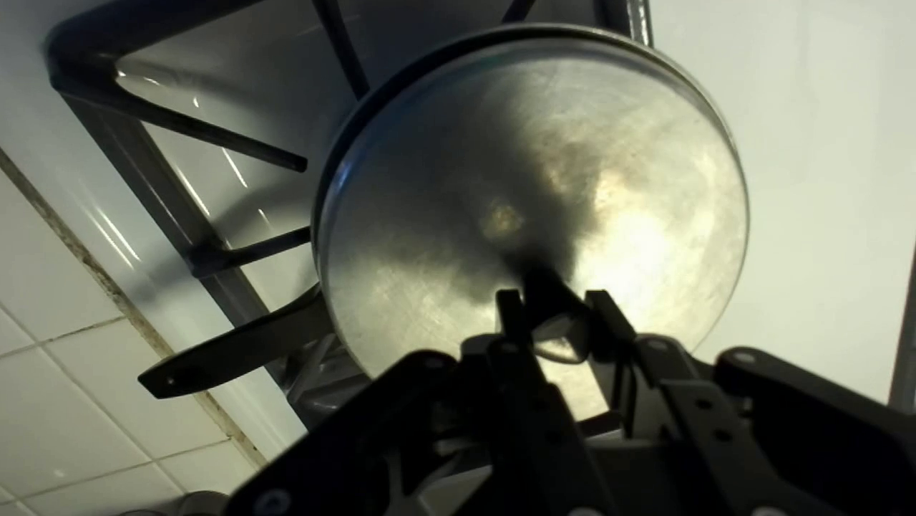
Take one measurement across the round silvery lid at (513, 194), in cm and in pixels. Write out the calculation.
Actual span ≈ 13.9 cm
Edges: (321, 211), (741, 176)
Span in the image = √((741 − 321)² + (211 − 176)²) = 421 px
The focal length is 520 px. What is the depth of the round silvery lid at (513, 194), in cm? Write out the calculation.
Depth = focal length × actual span ÷ span in the image = 520 × 13.9 ÷ 421 = 17.2 cm
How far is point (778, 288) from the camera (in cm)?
33.0
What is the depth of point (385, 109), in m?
0.161
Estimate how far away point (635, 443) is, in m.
0.097
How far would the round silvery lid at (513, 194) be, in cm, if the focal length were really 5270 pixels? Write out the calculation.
Depth = focal length × actual span ÷ span in the image = 5270 × 13.9 ÷ 421 = 174.0 cm
